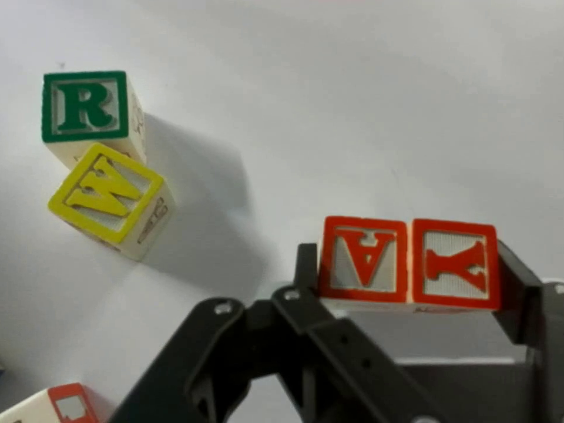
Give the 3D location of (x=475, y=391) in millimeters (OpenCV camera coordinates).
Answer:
(40, 37, 85)

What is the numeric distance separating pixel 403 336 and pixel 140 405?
0.121 m

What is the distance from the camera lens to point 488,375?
89mm

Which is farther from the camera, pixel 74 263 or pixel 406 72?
pixel 406 72

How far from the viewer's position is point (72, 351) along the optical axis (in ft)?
0.552

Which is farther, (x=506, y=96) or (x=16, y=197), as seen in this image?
(x=506, y=96)

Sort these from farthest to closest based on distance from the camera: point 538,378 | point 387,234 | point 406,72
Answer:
point 406,72
point 387,234
point 538,378

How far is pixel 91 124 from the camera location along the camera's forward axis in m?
0.164

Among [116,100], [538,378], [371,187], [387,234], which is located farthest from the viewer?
[371,187]

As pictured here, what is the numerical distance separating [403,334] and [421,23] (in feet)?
0.540

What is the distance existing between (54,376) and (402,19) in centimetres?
23.0

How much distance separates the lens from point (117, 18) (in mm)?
216

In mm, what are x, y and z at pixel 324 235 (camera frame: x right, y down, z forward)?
(14, 8, 140)

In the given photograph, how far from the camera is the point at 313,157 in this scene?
0.200 metres

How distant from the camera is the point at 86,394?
16.2cm

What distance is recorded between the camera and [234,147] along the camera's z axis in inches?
7.84

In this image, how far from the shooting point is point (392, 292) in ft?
0.436

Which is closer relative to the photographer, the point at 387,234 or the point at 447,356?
the point at 387,234

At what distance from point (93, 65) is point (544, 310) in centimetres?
20.6

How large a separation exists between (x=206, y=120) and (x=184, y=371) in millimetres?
132

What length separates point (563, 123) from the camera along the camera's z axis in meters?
0.216

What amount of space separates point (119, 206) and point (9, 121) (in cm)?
7.9

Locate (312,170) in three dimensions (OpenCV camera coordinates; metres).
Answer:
(0.014, -0.019, 0.198)
